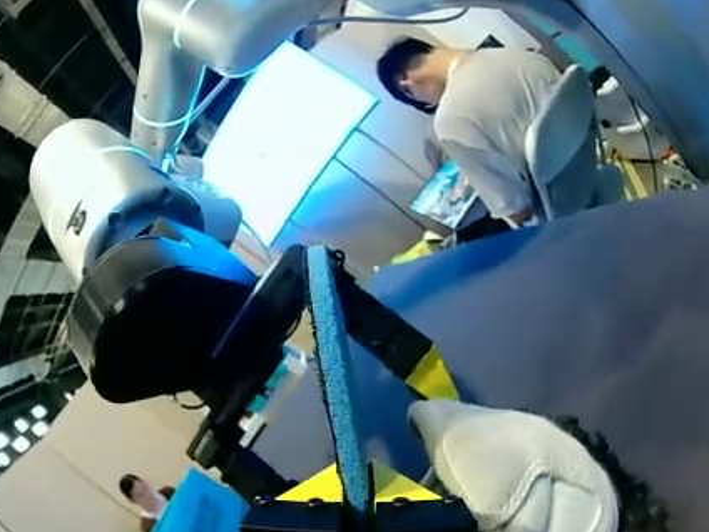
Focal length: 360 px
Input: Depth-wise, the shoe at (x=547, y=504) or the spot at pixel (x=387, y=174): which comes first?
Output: shoe at (x=547, y=504)
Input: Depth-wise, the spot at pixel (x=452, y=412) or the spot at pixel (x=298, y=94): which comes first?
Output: spot at pixel (x=452, y=412)
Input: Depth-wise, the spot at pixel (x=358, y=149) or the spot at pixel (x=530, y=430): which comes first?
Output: spot at pixel (x=530, y=430)
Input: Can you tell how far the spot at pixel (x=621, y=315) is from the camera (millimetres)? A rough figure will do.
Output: 188
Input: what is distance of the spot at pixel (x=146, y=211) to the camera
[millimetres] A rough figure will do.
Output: 180
